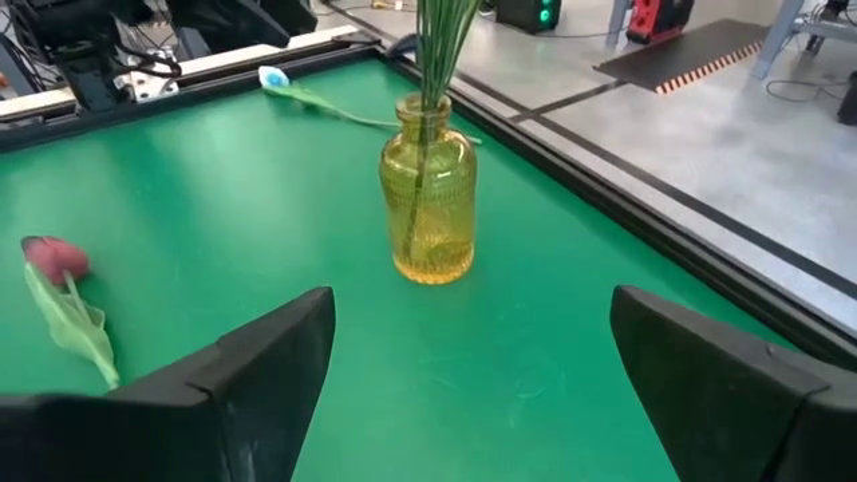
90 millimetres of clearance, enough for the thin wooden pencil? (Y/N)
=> I don't see a thin wooden pencil.
